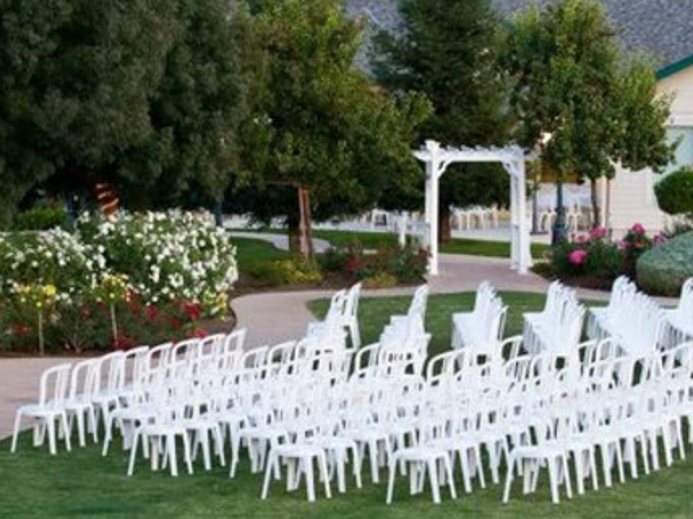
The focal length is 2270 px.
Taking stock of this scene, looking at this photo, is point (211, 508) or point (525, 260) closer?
point (211, 508)

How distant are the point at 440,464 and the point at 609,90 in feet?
73.9

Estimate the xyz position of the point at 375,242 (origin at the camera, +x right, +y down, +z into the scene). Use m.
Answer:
(0.61, -0.35, 47.28)

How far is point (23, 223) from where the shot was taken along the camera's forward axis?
5004 cm

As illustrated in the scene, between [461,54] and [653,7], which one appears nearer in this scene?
[461,54]

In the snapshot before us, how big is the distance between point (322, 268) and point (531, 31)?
19.4 feet

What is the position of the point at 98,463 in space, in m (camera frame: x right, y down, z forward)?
(-2.13, 1.75, 19.44)

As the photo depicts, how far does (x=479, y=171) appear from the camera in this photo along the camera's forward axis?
4803 centimetres

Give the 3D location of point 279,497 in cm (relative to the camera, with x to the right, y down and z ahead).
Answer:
(-52, 185, 1763)

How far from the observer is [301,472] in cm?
1842

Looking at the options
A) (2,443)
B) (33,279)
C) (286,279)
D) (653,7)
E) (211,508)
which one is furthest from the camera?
(653,7)

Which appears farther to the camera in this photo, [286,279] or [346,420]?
[286,279]

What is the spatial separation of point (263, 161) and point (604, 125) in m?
6.28

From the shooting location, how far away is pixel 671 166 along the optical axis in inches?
1940

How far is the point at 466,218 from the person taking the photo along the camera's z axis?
53.8m

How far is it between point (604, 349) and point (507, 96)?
20.0 metres

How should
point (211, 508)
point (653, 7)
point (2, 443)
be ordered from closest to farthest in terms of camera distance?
point (211, 508) → point (2, 443) → point (653, 7)

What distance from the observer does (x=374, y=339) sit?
3018 cm

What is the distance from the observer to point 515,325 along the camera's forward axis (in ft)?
103

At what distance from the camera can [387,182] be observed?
132ft

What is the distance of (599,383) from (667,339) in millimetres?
7495

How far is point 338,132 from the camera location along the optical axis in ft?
127

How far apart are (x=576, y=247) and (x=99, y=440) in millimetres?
19110
